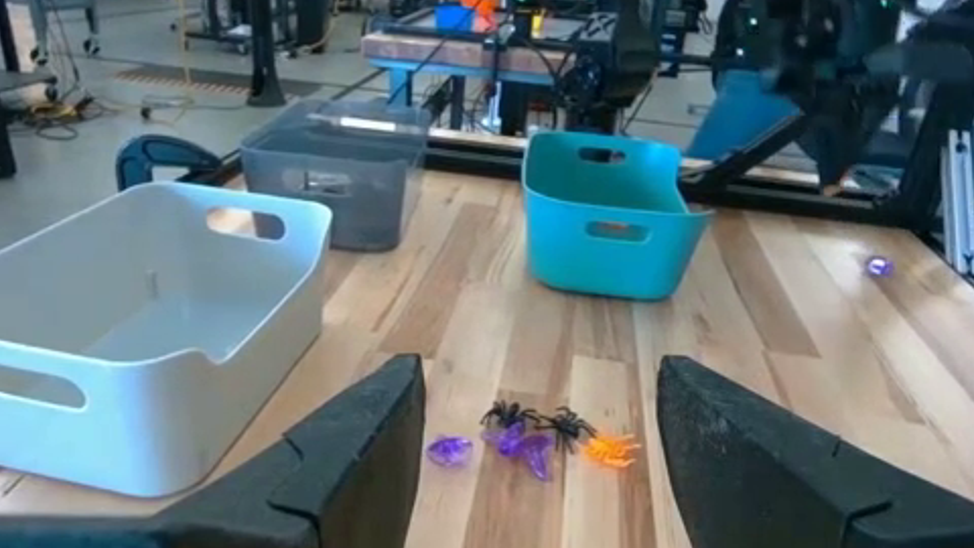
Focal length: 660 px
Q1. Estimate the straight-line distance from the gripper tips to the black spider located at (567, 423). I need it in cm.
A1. 27.4 cm

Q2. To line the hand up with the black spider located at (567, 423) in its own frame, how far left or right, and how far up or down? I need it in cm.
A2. right 3.4 cm, then down 15.0 cm

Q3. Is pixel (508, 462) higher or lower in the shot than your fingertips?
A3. lower

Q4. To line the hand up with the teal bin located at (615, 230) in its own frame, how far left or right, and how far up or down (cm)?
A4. right 8.8 cm, then down 8.6 cm

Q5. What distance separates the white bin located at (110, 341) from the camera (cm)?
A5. 40.5 cm

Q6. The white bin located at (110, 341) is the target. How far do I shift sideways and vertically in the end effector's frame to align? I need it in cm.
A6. left 24.6 cm, then down 12.1 cm

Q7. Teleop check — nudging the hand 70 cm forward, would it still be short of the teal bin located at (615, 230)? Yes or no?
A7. no

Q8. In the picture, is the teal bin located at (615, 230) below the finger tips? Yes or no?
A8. no

